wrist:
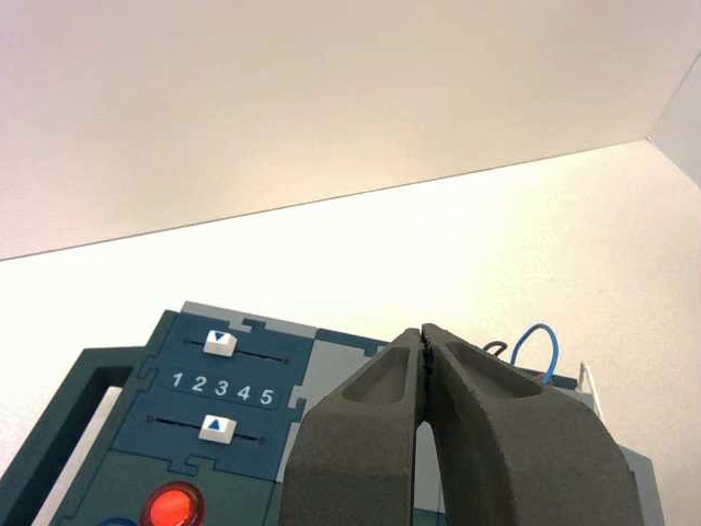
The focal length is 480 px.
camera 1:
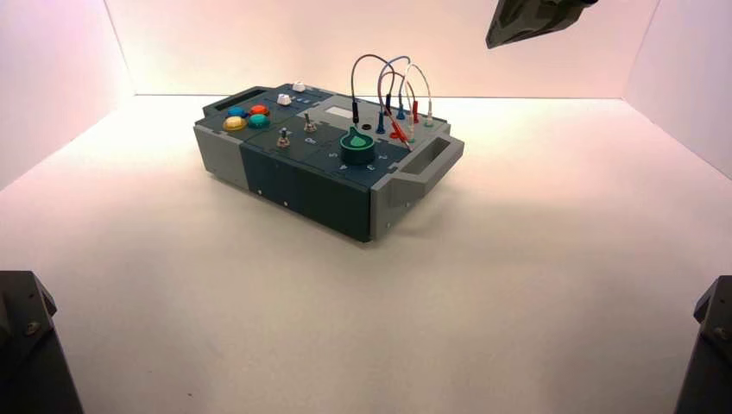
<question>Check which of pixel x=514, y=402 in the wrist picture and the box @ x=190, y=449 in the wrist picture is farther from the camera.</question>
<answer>box @ x=190, y=449 in the wrist picture</answer>
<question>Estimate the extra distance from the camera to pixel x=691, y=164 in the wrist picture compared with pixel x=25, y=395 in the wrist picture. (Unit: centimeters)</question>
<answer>25.5</answer>
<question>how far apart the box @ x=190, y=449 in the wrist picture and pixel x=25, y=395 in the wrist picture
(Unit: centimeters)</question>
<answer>18.3</answer>
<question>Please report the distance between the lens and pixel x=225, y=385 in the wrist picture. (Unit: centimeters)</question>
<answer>31.5</answer>
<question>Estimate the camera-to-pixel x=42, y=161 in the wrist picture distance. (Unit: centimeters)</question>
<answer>39.9</answer>
